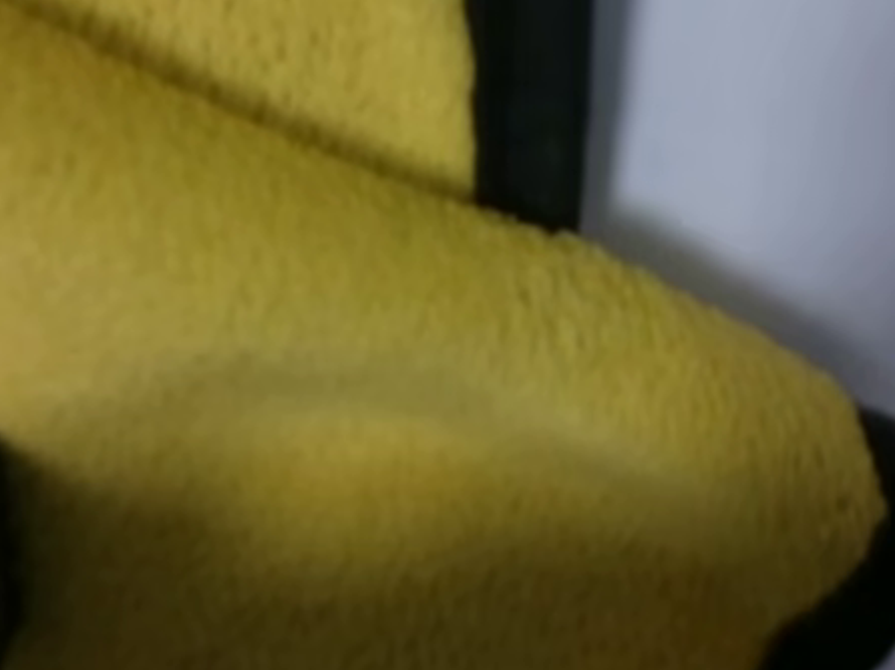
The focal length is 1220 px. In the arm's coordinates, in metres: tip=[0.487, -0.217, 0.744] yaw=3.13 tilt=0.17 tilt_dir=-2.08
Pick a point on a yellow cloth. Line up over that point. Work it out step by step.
Yellow cloth: at (332, 419)
Spot straight below the gripper: (452, 493)
Error right in the picture: about -0.012 m
Error up in the picture: about 0.008 m
Picture right, in the arm's axes = (cos(yaw), sin(yaw)) = (cos(3.13), sin(3.13)) = (-1.000, 0.012)
Picture up, in the arm's axes = (-sin(yaw), cos(yaw)) = (-0.012, -1.000)
Move = error right * picture right + error up * picture up = -0.012 * (-1.000, 0.012) + 0.008 * (-0.012, -1.000) = (0.012, -0.008) m
Goal = tip + move = (0.487, -0.217) + (0.012, -0.008) = (0.499, -0.225) m
Distance to move = sqrt(0.012^2 + (-0.008)^2) = 0.014 m
Already lined up (within 0.02 m)? 0.014 < 0.02, so yes
